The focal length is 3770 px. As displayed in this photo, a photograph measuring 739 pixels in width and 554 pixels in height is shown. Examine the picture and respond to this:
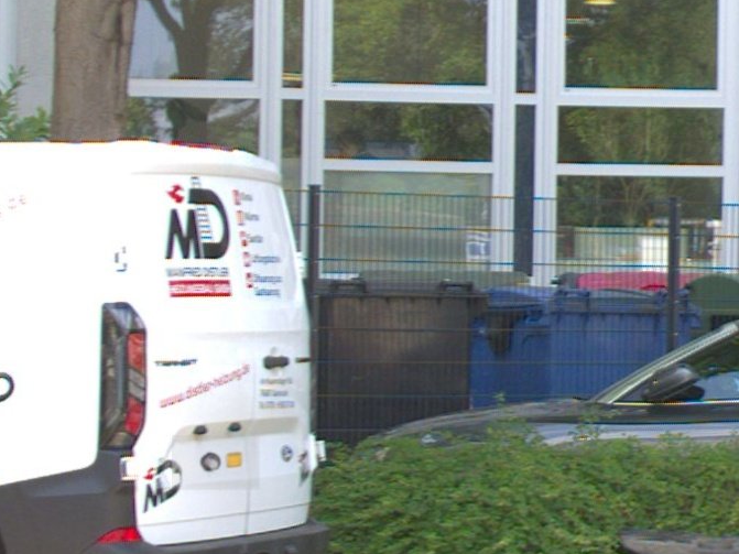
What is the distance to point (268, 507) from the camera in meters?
14.2

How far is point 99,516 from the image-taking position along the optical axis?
44.2 ft

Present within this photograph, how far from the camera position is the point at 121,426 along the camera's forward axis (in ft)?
44.3

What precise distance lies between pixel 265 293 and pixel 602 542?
2324mm

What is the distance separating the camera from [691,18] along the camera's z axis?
36.0 metres

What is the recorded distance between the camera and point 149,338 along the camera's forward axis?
13514mm

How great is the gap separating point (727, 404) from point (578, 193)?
1155cm

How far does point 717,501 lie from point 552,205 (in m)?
13.0

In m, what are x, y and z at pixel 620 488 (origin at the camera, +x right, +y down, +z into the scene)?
(1.07, 0.90, 16.18)

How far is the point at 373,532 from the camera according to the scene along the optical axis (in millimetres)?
16191

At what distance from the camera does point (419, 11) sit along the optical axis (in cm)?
3430

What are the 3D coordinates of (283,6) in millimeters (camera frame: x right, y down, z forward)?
(-775, -2437, 34271)

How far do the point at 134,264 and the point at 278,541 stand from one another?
4.11ft

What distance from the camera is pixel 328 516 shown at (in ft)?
48.3

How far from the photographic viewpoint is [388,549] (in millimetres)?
16068

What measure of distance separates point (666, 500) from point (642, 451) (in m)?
0.24

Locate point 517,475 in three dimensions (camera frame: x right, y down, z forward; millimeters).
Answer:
(626, 838, 16067)

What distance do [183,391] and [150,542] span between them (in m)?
0.58
